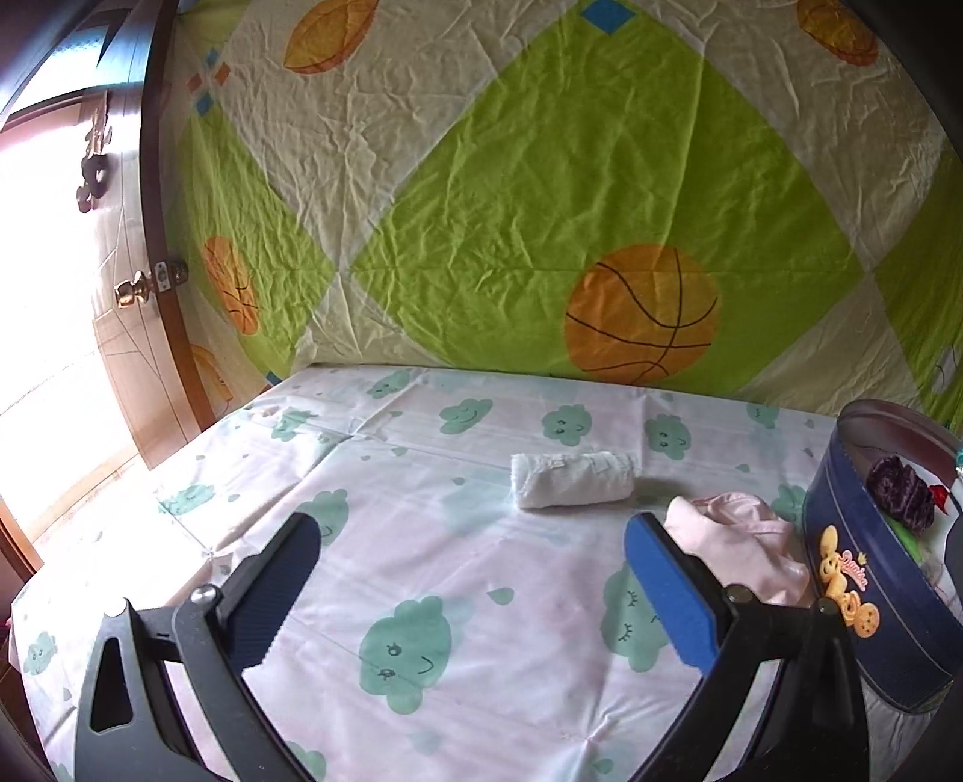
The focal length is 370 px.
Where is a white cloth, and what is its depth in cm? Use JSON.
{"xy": [603, 476], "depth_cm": 21.4}
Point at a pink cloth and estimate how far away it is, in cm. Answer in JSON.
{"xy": [730, 530], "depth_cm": 14.3}
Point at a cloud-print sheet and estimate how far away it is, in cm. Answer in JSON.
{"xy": [459, 633], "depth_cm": 15.7}
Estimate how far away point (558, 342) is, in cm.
34.3
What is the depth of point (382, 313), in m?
0.395
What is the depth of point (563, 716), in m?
0.112
